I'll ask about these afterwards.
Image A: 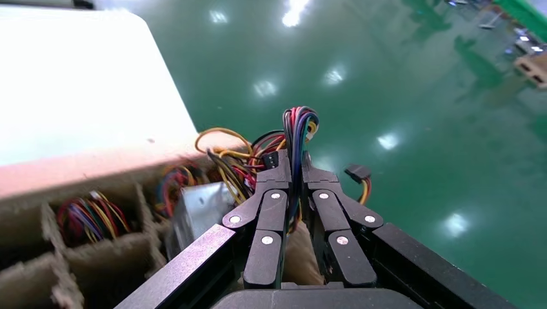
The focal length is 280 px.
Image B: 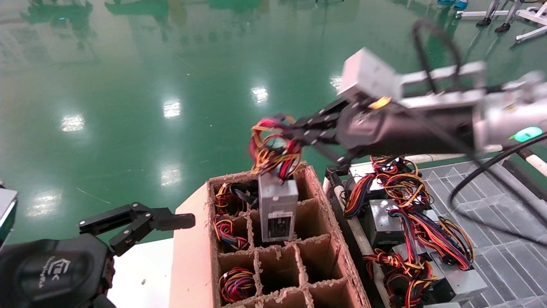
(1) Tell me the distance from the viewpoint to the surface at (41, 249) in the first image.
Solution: 37.6 cm.
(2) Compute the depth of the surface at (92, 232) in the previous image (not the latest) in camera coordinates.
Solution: 33.6 cm.
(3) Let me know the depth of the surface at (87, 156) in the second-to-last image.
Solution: 38.6 cm.
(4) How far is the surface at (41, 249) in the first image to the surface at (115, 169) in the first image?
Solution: 15.5 cm.
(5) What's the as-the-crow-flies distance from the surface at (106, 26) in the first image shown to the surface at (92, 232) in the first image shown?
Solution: 74.2 cm.
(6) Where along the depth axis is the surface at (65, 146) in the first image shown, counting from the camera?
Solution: 60.4 cm.
